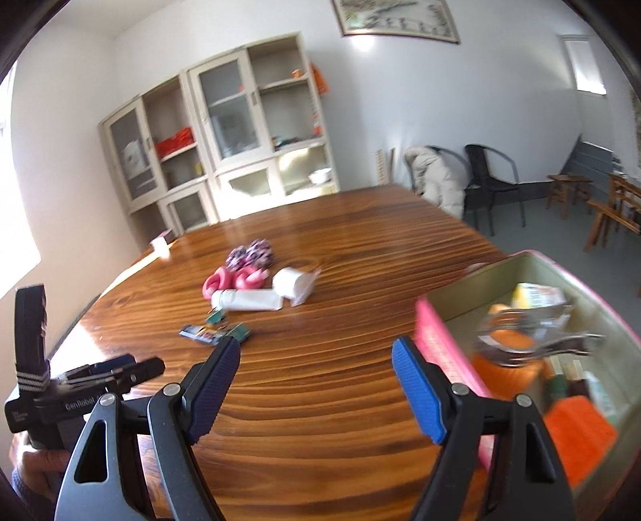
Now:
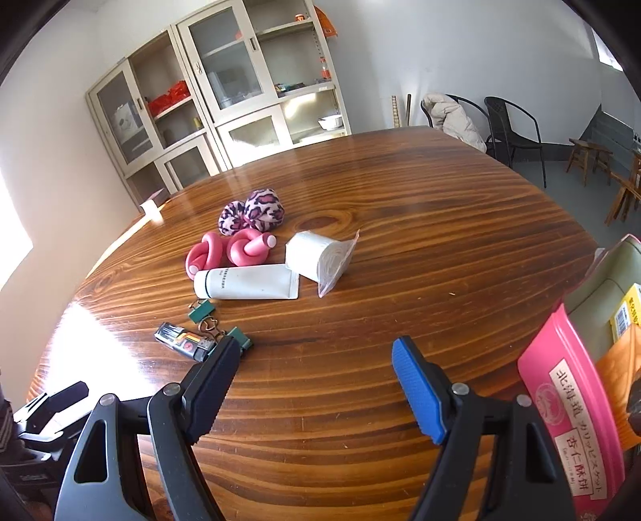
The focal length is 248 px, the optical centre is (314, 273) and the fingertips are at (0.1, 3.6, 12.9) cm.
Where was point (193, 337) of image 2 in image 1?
[211, 331]
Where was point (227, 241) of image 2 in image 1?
[234, 274]
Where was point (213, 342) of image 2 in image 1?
[224, 335]
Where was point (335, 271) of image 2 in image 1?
[304, 291]
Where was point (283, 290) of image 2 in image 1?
[270, 304]
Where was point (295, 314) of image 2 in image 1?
[277, 318]
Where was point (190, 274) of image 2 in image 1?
[207, 294]
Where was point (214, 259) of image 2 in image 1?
[225, 284]
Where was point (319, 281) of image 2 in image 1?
[293, 297]
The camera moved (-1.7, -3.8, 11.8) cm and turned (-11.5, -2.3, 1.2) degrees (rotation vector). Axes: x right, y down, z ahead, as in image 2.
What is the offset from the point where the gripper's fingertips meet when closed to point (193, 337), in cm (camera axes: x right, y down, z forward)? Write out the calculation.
Match in image 1: (211, 331)
Lens distortion: large, but it has little effect on this depth
Without the rotation = (211, 331) rotated by (11.5, 2.3, -1.2) degrees = (226, 282)
Parallax in y = 282 − 337 = -55 px
Pixels from centre = 282 − 273 = 9 px
Depth = (focal length × move down − pixels from centre × move ahead) ÷ parallax = (248 × (-3.8) − 9 × 11.8) ÷ (-55) = (-942.4 − 106.2) ÷ (-55) = -1048.6 ÷ (-55) = 19.1 cm
Right of the camera ≈ -10.4 cm
Down from the camera ≈ 5.5 cm
Offset = (right, down, depth) − fingertips = (-10.4, 5.5, 19.1) − (0.1, 3.6, 12.9) = (-10.5, 1.9, 6.2) cm
Between the fingers? no
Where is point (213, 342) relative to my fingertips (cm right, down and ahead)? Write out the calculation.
Match in image 1: (224, 335)
Lens distortion: small
Without the rotation = (224, 335) rotated by (11.5, 2.3, -1.2) degrees = (238, 285)
Parallax in y = 285 − 342 = -57 px
Pixels from centre = 285 − 273 = 12 px
Depth = (focal length × move down − pixels from centre × move ahead) ÷ parallax = (248 × (-3.8) − 12 × 11.8) ÷ (-57) = (-942.4 − 141.6) ÷ (-57) = -1084 ÷ (-57) = 19.0 cm
Right of the camera ≈ -8.4 cm
Down from the camera ≈ 5.7 cm
Offset = (right, down, depth) − fingertips = (-8.4, 5.7, 19.0) − (0.1, 3.6, 12.9) = (-8.5, 2.1, 6.1) cm
Between the fingers? no
